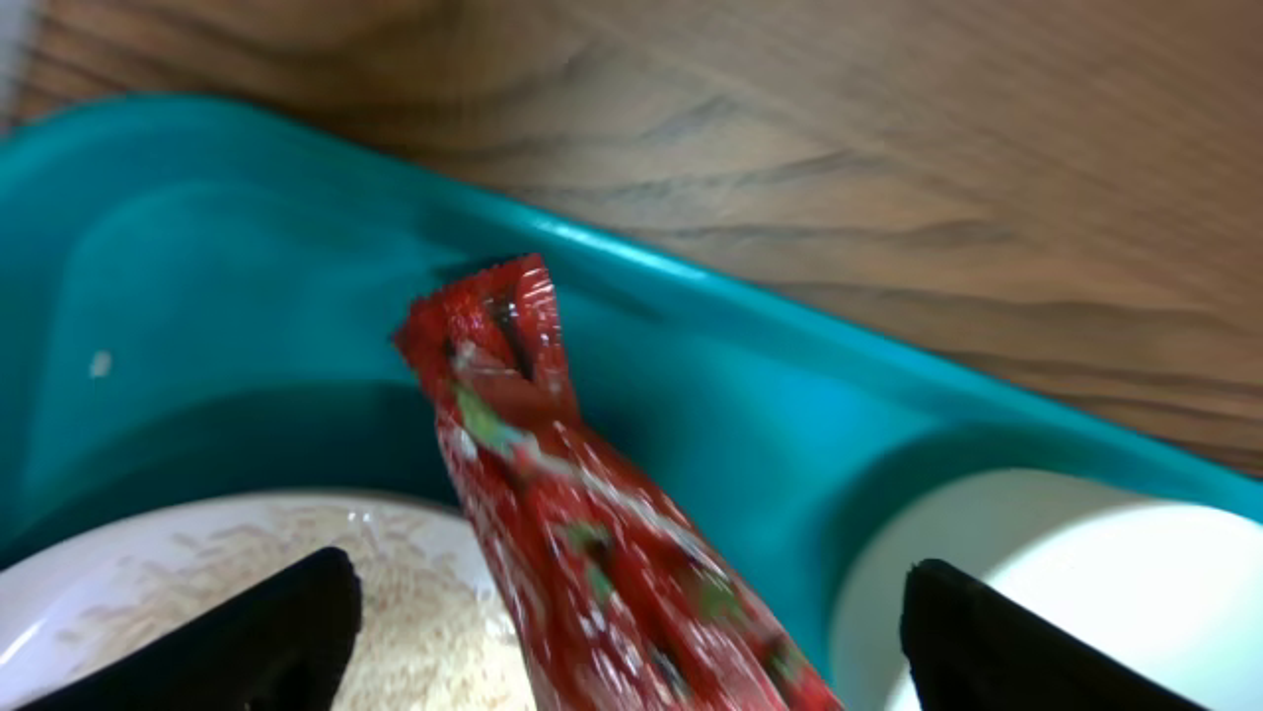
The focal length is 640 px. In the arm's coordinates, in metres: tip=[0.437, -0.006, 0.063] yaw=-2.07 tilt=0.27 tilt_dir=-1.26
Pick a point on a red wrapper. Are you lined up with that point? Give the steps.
Red wrapper: at (652, 632)
Going straight down, the gripper lands at: (605, 515)
Offset right in the image: about 0.007 m
Offset up in the image: about -0.022 m
Image right, in the arm's axes = (cos(yaw), sin(yaw)) = (cos(-2.07), sin(-2.07)) = (-0.479, -0.878)
Image up, in the arm's axes = (-sin(yaw), cos(yaw)) = (0.878, -0.479)
Move = offset right * image right + offset up * image up = 0.007 * (-0.479, -0.878) + (-0.022) * (0.878, -0.479) = (-0.023, 0.004) m
Goal = tip + move = (0.437, -0.006) + (-0.023, 0.004) = (0.414, -0.002) m
Length of the move = sqrt((-0.023)^2 + 0.004^2) = 0.023 m
Lined up (within 0.02 m)? 0.023 >= 0.02, so no
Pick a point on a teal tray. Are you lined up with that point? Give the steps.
Teal tray: at (225, 245)
Going straight down, the gripper lands at: (605, 515)
Offset right in the image: about -0.073 m
Offset up in the image: about 0.044 m
Image right, in the arm's axes = (cos(yaw), sin(yaw)) = (cos(-2.07), sin(-2.07)) = (-0.479, -0.878)
Image up, in the arm's axes = (-sin(yaw), cos(yaw)) = (0.878, -0.479)
Move = offset right * image right + offset up * image up = -0.073 * (-0.479, -0.878) + 0.044 * (0.878, -0.479) = (0.074, 0.043) m
Goal = tip + move = (0.437, -0.006) + (0.074, 0.043) = (0.511, 0.037) m
Length of the move = sqrt(0.074^2 + 0.043^2) = 0.086 m
Lined up (within 0.02 m)? 0.086 >= 0.02, so no
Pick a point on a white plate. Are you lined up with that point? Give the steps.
White plate: at (115, 585)
Going straight down, the gripper lands at: (605, 515)
Offset right in the image: about -0.102 m
Offset up in the image: about -0.027 m
Image right, in the arm's axes = (cos(yaw), sin(yaw)) = (cos(-2.07), sin(-2.07)) = (-0.479, -0.878)
Image up, in the arm's axes = (-sin(yaw), cos(yaw)) = (0.878, -0.479)
Move = offset right * image right + offset up * image up = -0.102 * (-0.479, -0.878) + (-0.027) * (0.878, -0.479) = (0.025, 0.102) m
Goal = tip + move = (0.437, -0.006) + (0.025, 0.102) = (0.462, 0.096) m
Length of the move = sqrt(0.025^2 + 0.102^2) = 0.105 m
Lined up (within 0.02 m)? 0.105 >= 0.02, so no
